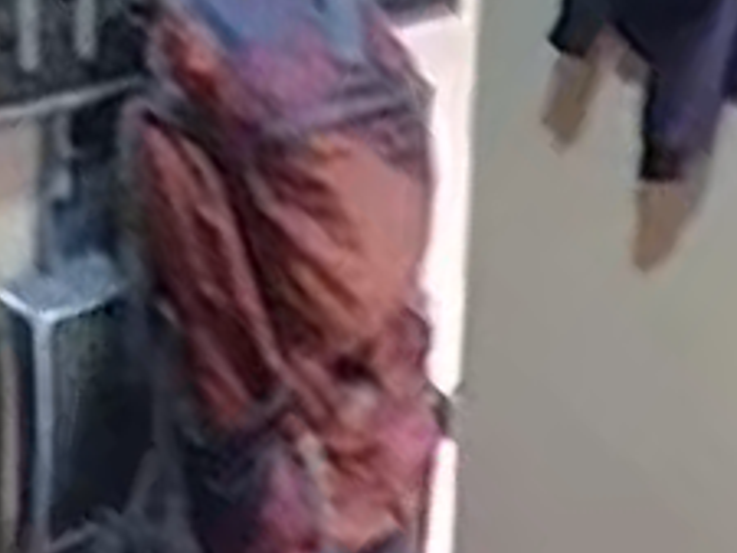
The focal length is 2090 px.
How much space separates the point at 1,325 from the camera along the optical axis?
1590 mm

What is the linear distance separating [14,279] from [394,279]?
13.93 inches

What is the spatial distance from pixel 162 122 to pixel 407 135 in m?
0.22

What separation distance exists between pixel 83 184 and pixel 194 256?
10.5 centimetres

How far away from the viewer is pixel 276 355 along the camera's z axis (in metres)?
1.69

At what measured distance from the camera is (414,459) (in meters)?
1.90

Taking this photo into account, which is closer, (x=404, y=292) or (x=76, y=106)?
(x=76, y=106)

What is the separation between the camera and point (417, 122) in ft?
5.94

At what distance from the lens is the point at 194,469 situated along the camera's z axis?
1.66 m

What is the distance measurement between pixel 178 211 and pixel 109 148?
7.5 centimetres

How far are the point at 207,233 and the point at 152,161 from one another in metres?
0.08

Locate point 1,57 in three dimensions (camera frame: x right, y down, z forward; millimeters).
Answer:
(-273, -164, 1549)

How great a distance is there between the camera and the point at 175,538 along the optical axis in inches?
65.78

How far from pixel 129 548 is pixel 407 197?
0.39m

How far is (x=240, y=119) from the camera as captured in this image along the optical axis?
1.67 m

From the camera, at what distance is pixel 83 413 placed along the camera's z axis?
1.66 m

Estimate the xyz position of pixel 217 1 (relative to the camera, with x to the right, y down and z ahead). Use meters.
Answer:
(-0.129, -0.236, 1.788)

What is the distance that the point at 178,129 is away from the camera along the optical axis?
5.649 feet

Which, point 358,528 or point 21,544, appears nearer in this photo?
point 21,544

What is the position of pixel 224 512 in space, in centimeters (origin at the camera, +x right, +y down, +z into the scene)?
(-11.4, 18.7, 165.3)
